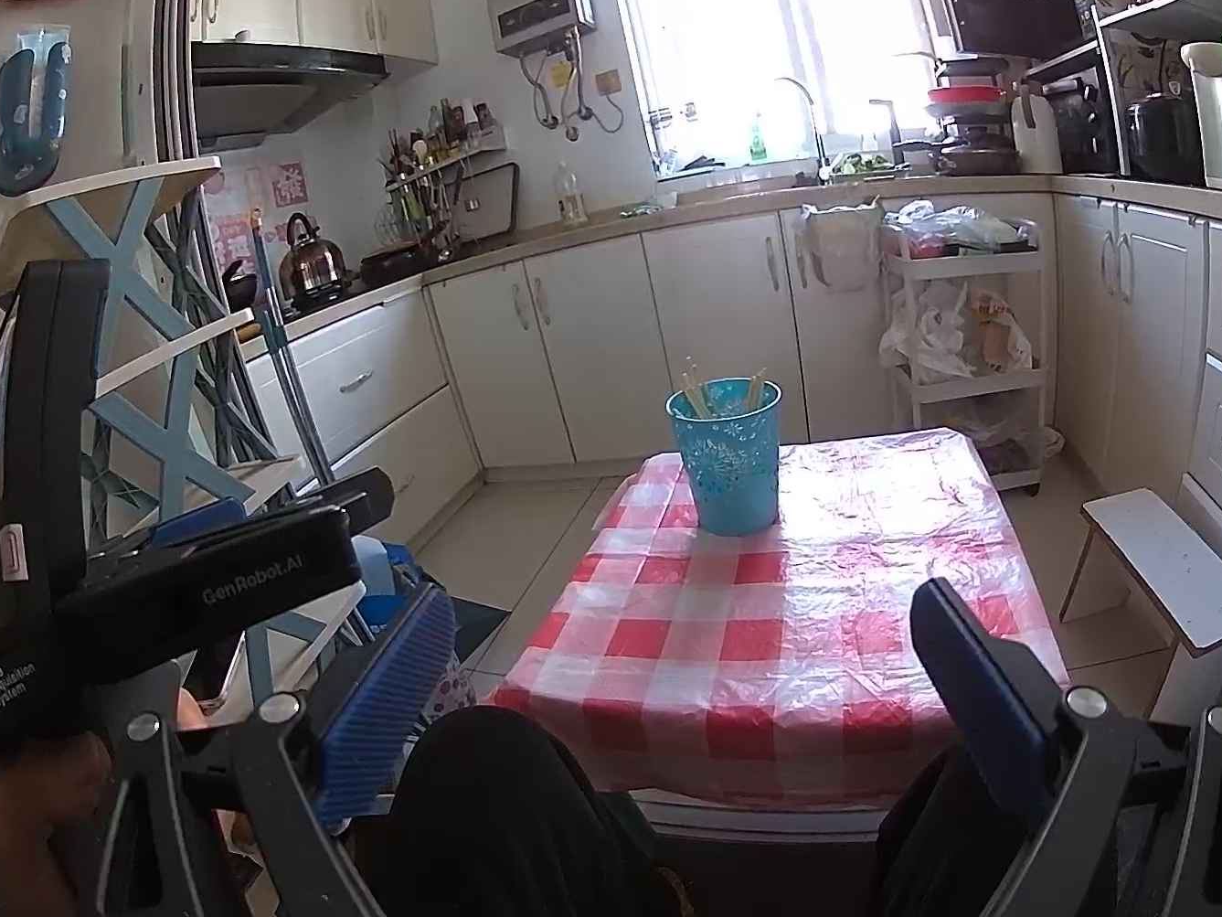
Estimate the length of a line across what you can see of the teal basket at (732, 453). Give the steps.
Actual size ≈ 19.5 cm
Edges: (723, 378), (723, 535)
Size in the image = 535 − 378 = 157 px
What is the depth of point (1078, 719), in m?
0.07
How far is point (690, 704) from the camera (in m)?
0.43
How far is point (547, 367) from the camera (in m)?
1.68
